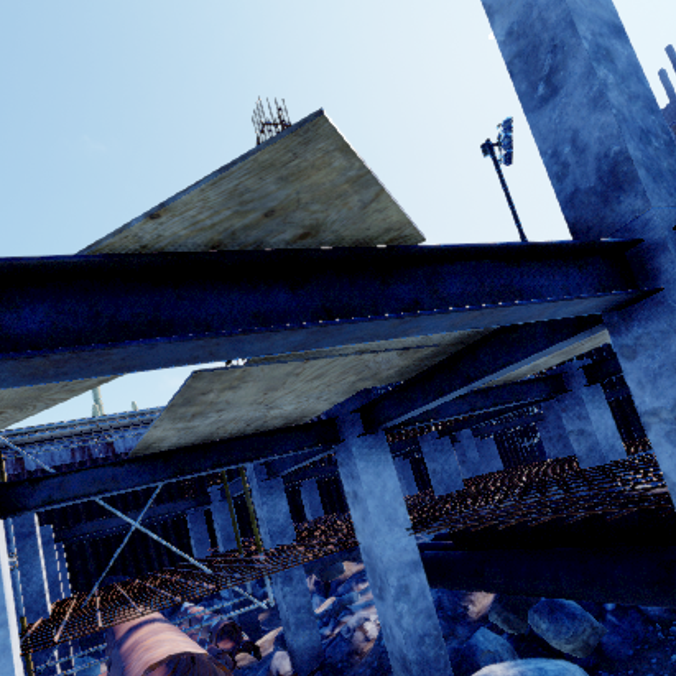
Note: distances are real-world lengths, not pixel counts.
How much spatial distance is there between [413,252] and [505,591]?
717 cm

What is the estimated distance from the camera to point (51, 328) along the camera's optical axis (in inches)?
78.7

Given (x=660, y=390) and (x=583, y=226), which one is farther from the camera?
(x=583, y=226)

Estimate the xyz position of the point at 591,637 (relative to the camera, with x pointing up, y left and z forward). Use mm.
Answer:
(-4240, -3584, 7068)

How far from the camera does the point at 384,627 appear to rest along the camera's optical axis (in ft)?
23.7

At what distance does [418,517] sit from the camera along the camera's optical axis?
8.68 m

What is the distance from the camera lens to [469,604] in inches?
430

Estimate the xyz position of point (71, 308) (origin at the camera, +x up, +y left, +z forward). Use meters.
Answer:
(0.11, 1.03, 2.06)

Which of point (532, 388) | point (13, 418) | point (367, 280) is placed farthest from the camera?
point (532, 388)

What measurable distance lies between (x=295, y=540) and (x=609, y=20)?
34.2ft

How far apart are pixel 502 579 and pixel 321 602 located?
10.7 m

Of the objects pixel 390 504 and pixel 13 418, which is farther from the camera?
pixel 390 504

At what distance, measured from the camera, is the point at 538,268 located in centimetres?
327

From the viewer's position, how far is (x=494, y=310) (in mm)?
2823

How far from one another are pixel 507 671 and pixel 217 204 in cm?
639

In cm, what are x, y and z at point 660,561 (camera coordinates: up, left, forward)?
(-254, -366, 575)

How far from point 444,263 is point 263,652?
44.6 ft

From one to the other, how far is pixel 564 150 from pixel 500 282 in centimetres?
163

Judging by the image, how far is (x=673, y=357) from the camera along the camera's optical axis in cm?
345

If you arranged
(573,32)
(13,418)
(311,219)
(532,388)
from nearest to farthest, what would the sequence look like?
(311,219)
(13,418)
(573,32)
(532,388)

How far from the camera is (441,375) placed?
601cm

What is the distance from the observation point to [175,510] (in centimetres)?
1567
